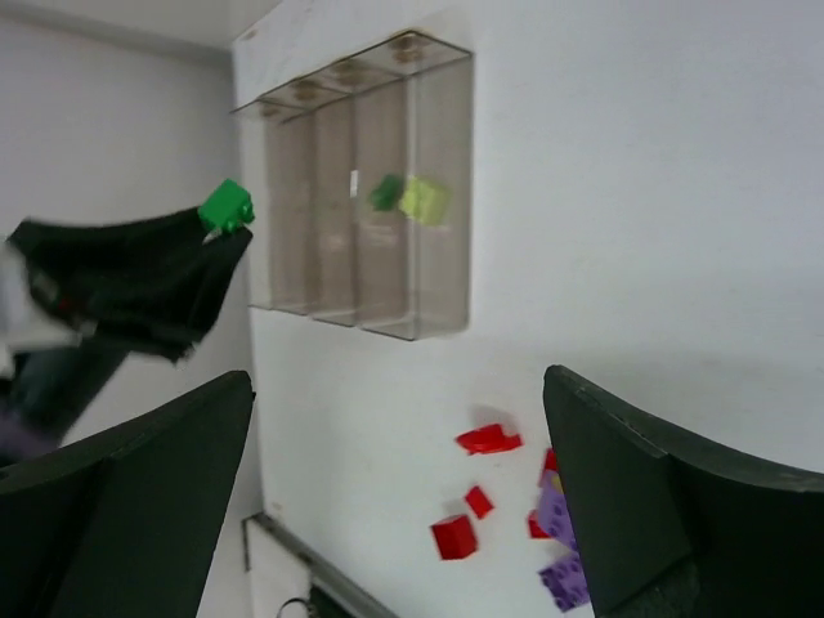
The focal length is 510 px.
If the green lego located at column 227, row 211 were moved to the opposite side of the gripper, would it then be to the right of the gripper from the camera's view?
1) no
2) yes
2)
If I put my fingers on the right side of the pale yellow-green lego located at column 425, row 202, from the camera's view, are they between the pale yellow-green lego located at column 425, row 202 and the green lego located at column 227, row 211?
1) no
2) yes
1)
